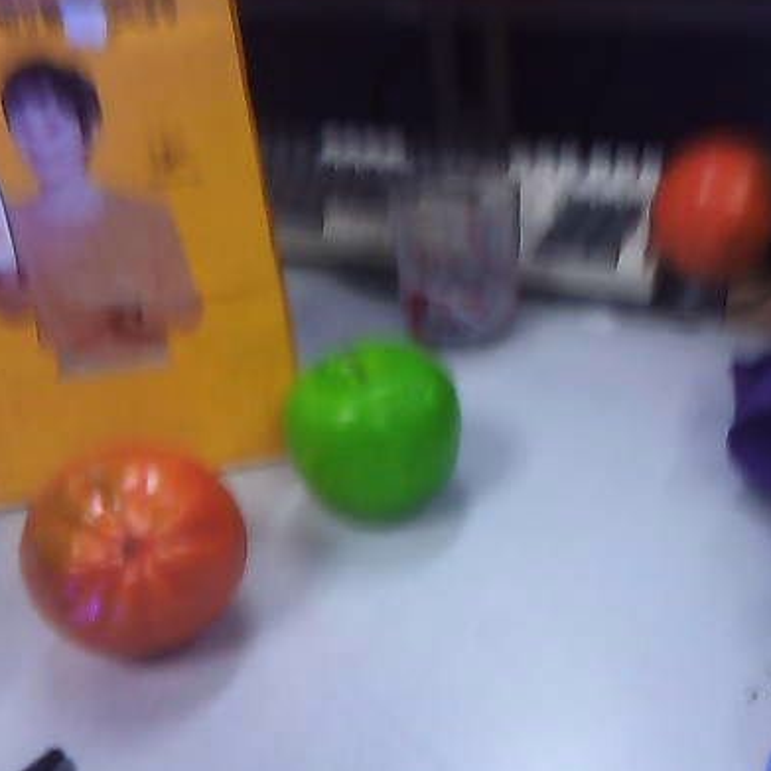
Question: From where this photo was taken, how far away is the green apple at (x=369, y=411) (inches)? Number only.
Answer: 15

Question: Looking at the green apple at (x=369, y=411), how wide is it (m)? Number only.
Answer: 0.07

